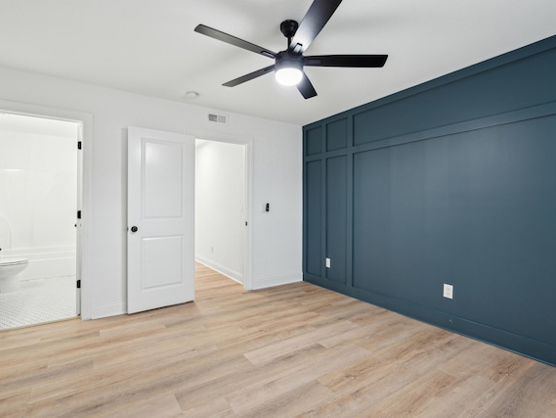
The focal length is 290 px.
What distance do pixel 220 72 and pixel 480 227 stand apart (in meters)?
2.74

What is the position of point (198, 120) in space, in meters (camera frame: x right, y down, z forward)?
(-1.00, -1.10, 3.68)

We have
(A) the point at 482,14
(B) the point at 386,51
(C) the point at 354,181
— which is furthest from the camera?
(C) the point at 354,181

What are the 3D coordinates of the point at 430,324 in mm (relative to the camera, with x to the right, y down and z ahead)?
(1508, 1144, 2958)

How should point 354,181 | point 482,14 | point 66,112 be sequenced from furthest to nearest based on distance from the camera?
1. point 354,181
2. point 66,112
3. point 482,14

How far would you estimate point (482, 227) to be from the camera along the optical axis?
2639 mm

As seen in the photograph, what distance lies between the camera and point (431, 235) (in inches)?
119

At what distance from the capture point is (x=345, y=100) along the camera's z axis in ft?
11.5

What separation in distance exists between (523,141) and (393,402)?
2201 mm

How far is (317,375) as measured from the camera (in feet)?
6.76

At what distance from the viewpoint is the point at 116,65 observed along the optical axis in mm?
2588

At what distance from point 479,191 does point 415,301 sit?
49.8 inches

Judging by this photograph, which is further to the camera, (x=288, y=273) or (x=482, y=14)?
(x=288, y=273)

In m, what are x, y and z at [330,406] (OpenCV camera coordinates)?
(0.31, 1.16, 1.74)

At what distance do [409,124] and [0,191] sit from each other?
6123 mm

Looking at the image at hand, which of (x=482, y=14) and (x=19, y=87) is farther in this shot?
(x=19, y=87)

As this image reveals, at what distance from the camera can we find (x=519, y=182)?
2415mm

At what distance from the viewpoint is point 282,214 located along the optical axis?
14.5ft

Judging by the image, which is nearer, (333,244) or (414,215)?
(414,215)

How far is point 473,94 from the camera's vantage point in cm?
267

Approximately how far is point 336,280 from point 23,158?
5.39 meters

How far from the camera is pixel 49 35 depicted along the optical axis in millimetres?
2125

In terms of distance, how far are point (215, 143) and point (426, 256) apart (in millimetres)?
3811
